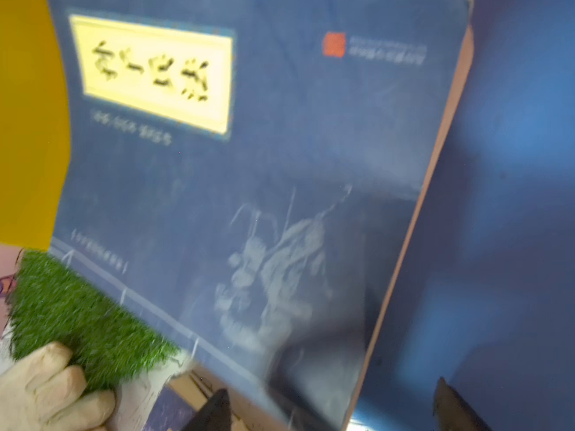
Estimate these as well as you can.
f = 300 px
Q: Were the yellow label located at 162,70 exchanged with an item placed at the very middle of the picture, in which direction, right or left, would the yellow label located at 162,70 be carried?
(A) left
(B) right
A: B
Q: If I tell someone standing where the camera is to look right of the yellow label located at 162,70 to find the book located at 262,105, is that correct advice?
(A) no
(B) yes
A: B
